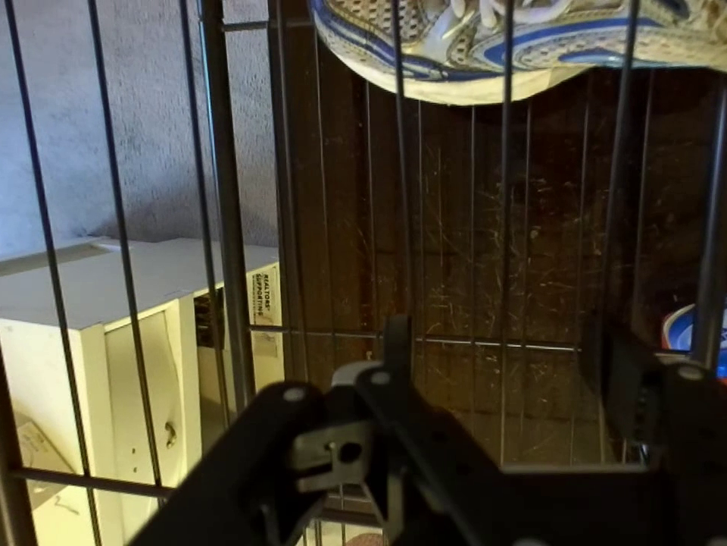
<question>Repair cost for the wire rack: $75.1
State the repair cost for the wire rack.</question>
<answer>$75.1</answer>
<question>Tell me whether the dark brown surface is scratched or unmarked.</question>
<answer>The dark brown surface is scratched.</answer>
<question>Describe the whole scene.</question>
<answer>Dark wire bars run across the view, with a black gripper in the foreground and part of a white and blue sneaker at the top. Behind the bars are a dark brown surface and, to the left, a pale piece of furniture against a grayish wall. Part of a blue and red object shows at the right edge.</answer>
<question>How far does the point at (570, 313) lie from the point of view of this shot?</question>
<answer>About 0.450 m.</answer>
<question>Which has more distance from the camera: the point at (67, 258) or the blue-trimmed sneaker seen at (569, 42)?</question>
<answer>The point at (67, 258).</answer>
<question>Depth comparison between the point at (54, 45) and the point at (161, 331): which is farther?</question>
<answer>The point at (54, 45).</answer>
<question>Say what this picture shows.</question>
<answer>A black gripper is in front of dark wire bars, with a white and blue sneaker at the top and a pale piece of furniture on the left.</answer>
